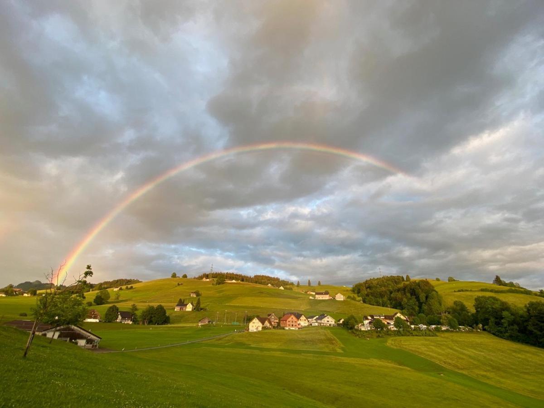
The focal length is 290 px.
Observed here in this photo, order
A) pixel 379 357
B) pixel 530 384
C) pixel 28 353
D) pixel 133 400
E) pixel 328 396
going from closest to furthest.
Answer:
pixel 133 400
pixel 28 353
pixel 328 396
pixel 530 384
pixel 379 357

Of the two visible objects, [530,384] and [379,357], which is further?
[379,357]

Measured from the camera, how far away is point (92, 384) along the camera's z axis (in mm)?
18781

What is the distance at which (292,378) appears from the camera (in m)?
46.8

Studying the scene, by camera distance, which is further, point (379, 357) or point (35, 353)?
point (379, 357)

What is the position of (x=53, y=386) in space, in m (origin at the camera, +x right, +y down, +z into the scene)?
(-12.02, 10.03, 15.71)

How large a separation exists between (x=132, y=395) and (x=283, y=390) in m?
25.9

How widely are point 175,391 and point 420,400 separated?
37553 millimetres

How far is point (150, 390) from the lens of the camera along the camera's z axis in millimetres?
20750

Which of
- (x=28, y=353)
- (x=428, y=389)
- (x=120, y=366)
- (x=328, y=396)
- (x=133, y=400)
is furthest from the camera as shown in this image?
(x=428, y=389)

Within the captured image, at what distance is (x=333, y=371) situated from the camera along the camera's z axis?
177 ft

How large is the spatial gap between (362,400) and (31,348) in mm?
38849

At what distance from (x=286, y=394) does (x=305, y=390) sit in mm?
6708

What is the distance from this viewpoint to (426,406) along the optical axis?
39000 mm

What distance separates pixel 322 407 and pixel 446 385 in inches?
1323

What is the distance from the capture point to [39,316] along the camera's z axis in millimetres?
24344

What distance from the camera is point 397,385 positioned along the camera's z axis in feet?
155

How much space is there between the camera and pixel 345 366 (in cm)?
5912

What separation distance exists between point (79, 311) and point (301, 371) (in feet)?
140

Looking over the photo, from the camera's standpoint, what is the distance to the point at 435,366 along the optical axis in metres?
71.6

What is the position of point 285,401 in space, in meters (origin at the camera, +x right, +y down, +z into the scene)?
(1.48, 21.22, 30.66)

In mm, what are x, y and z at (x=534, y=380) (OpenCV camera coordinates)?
(60890, 40821, 66250)
